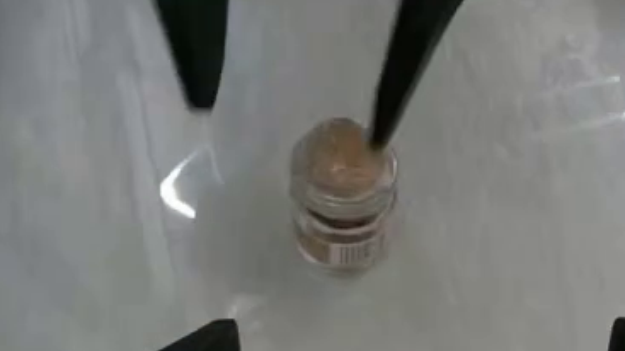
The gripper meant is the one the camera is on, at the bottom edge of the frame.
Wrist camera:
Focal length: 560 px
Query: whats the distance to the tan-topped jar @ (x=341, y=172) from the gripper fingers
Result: About 3.6 inches straight-line.
